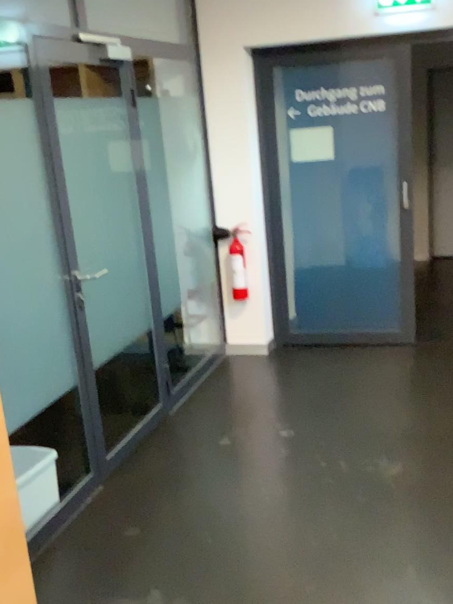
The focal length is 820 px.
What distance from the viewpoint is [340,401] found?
187 inches

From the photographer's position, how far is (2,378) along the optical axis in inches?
195

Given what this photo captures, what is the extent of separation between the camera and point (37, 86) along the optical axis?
3.55 metres

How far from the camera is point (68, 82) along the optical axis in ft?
12.3

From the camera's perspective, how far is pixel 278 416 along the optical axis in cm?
461

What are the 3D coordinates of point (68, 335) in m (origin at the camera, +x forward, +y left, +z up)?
(3.72, 0.70, -0.15)

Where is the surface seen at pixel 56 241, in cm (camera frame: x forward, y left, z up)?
(364, 73, 26)

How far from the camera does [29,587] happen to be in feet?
9.20

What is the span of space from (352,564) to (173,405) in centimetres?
216

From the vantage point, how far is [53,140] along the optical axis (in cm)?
357

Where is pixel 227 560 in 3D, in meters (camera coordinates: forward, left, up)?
(3.12, -0.01, -1.00)

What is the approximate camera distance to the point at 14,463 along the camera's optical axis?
3.43m

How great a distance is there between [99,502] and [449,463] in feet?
5.38

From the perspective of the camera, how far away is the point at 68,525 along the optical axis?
139 inches
